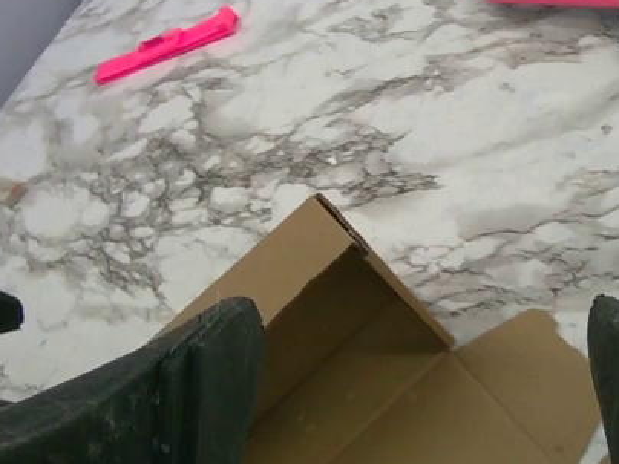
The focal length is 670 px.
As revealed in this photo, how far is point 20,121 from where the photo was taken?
0.738 metres

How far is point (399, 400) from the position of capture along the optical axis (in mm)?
336

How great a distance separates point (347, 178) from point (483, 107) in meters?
0.101

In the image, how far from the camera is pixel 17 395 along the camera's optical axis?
49.3 centimetres

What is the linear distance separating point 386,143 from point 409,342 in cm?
15.1

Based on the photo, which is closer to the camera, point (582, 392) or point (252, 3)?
point (582, 392)

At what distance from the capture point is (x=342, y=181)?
0.447 meters

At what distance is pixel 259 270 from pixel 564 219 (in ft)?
0.538

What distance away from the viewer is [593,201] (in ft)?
1.104

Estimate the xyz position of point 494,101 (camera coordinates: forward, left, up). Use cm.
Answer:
(41.6, -11.9, 8.4)

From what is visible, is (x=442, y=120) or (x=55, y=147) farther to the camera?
(x=55, y=147)

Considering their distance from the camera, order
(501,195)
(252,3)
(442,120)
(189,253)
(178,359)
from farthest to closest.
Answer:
(252,3)
(189,253)
(442,120)
(501,195)
(178,359)

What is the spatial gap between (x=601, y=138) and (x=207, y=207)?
0.281m

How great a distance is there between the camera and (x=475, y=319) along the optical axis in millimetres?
338

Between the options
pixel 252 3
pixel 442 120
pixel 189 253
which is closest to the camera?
pixel 442 120

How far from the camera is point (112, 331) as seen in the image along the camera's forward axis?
48.1 cm

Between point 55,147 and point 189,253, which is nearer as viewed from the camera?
point 189,253

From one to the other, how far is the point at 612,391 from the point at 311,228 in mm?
188

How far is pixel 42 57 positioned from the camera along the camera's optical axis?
31.72 inches

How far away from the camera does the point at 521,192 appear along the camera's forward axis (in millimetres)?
365

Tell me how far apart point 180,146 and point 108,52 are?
0.733 feet

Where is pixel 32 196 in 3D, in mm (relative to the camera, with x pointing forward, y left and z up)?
(638, 235, 31)

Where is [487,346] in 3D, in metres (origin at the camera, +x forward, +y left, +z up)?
(0.325, -0.090, -0.058)
